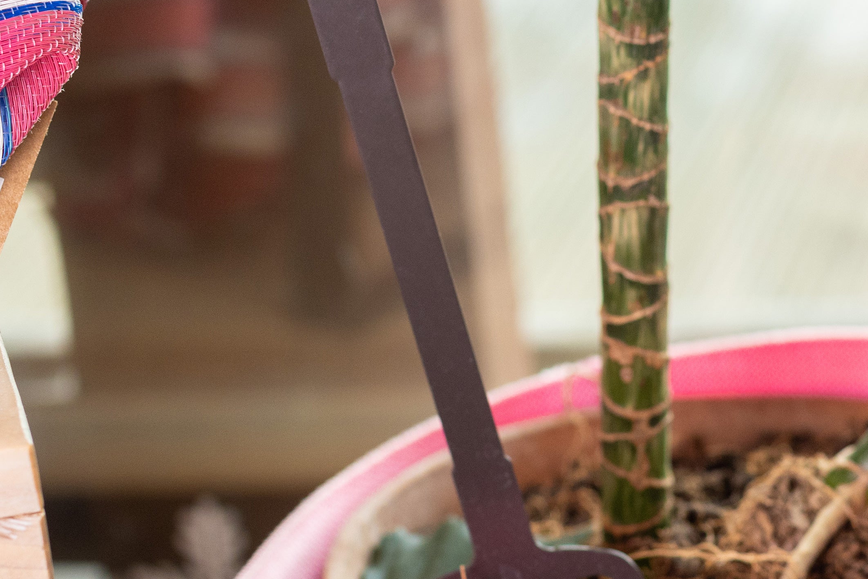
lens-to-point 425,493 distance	59 cm
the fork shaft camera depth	48 cm
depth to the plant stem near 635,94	54 cm
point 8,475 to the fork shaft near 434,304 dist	11 cm
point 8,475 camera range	42 cm
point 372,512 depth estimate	58 cm
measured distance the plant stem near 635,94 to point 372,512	14 cm
